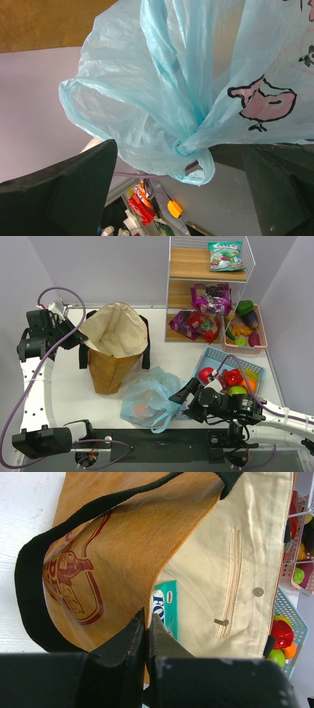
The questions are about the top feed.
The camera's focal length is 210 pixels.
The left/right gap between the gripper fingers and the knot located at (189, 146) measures 0.7 cm to the right.
